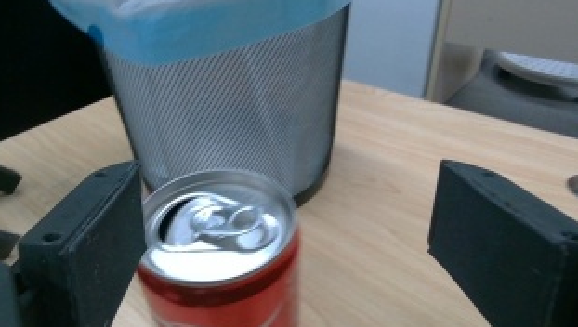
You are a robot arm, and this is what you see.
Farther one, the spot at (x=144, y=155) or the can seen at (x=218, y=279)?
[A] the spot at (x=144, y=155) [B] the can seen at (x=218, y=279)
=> A
